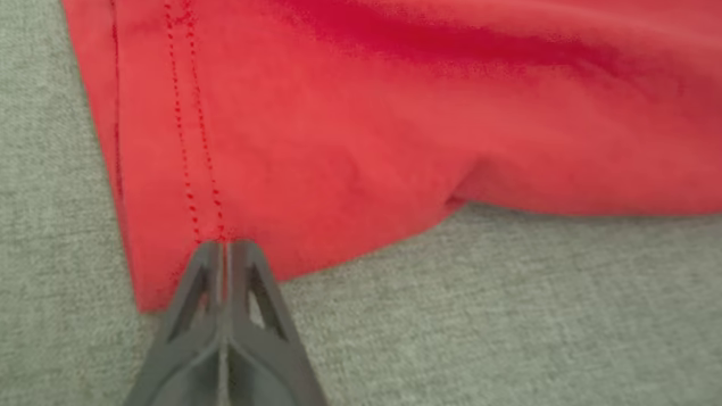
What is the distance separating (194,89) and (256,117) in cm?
1.5

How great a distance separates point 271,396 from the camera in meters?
0.069

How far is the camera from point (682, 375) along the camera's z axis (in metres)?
0.130

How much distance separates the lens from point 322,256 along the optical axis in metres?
0.113

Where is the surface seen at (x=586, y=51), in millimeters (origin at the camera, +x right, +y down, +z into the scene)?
(53, -37, 150)

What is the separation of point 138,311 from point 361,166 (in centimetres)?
5.4

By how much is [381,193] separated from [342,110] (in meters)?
0.022

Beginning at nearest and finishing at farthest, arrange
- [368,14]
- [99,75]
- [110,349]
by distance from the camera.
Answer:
[110,349] → [99,75] → [368,14]

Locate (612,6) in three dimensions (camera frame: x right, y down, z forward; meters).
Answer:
(0.065, -0.053, 0.167)

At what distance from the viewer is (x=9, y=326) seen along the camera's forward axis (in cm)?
8.9

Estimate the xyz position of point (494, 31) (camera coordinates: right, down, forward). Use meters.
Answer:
(0.031, -0.041, 0.144)

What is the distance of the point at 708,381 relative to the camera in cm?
13.1

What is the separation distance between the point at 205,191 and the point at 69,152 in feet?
0.103

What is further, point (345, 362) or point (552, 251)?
point (552, 251)

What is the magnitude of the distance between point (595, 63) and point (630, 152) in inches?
0.95

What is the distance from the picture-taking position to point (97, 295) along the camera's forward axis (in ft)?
0.316

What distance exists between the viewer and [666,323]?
13.4 cm

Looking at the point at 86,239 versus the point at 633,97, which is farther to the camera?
the point at 633,97

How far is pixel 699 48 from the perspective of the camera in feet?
0.513

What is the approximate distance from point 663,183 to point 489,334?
5.8 cm

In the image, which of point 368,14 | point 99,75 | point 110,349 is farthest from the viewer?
point 368,14

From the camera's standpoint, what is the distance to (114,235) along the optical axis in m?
0.103
